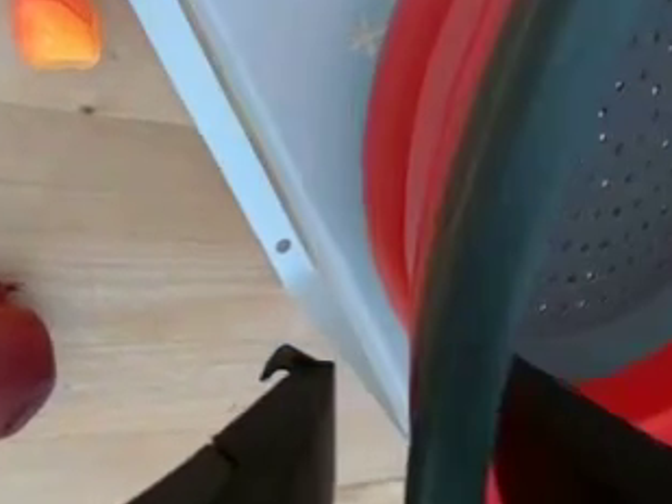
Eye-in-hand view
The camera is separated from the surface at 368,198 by 13.8 cm.
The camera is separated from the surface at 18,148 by 24.3 cm.
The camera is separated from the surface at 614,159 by 16.9 cm.
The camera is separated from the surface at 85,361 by 29.0 cm.
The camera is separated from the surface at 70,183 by 25.6 cm.
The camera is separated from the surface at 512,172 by 7.5 cm.
